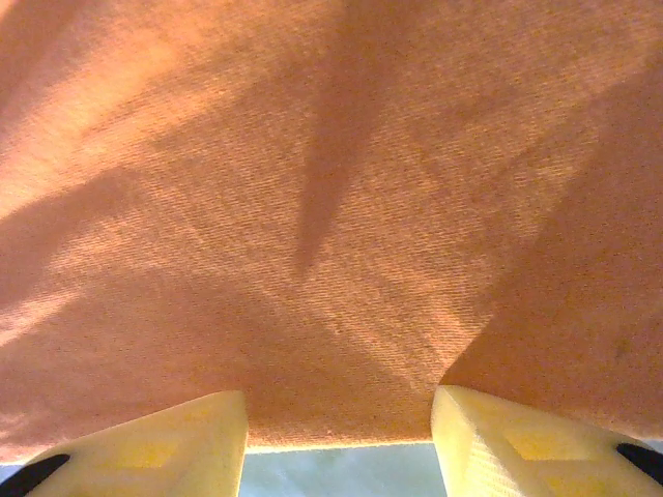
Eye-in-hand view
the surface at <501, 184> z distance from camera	7.8 cm
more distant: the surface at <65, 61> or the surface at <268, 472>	The surface at <268, 472>
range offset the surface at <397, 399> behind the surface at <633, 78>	2.4 cm
